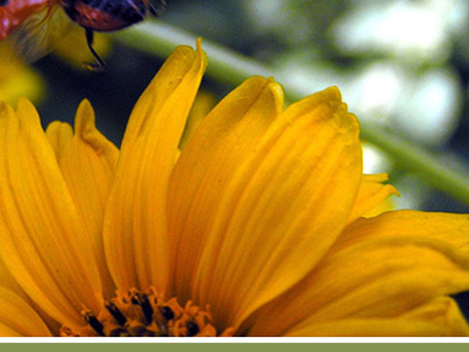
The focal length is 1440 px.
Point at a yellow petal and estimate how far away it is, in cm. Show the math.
Position in the image: (150, 174)
Edges: (125, 288), (178, 48)
Span in the image = sqrt((178 - 125)^2 + (288 - 48)^2) = 246 px
Physical span ≈ 2.0 cm
Depth = focal length * physical span / span in the image = 1440 * 2.0 / 246 = 11.7 cm
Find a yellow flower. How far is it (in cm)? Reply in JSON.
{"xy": [190, 229], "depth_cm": 11.6}
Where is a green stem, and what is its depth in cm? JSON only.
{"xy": [378, 139], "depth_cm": 12.4}
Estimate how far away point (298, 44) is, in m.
0.164
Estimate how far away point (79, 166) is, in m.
0.120
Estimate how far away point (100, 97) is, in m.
0.130
